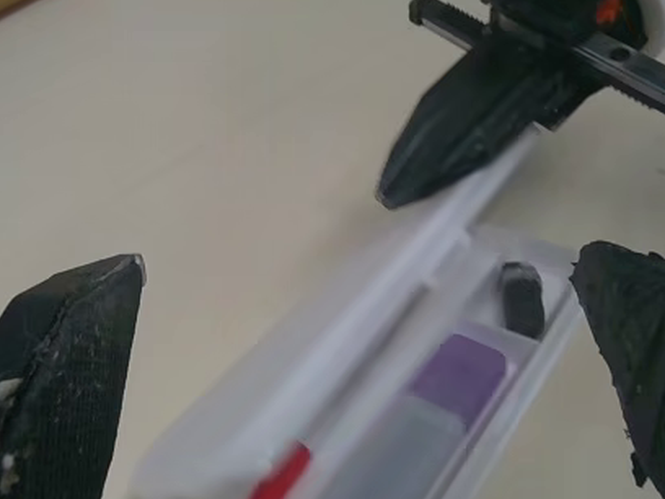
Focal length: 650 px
the purple-capped highlighter near x=449, y=375 distance from the small dark block near x=522, y=299:
0.047 metres
the point at x=256, y=498 distance from the point at x=471, y=403:
0.091 metres
the point at x=119, y=287 distance from the point at x=453, y=129:
0.162 metres
the point at x=453, y=152 distance from the point at x=522, y=57:
0.043 metres
the purple-capped highlighter near x=449, y=375 z-depth:
0.264 metres
sensor-to-small dark block near x=522, y=299 distance:
0.277 metres
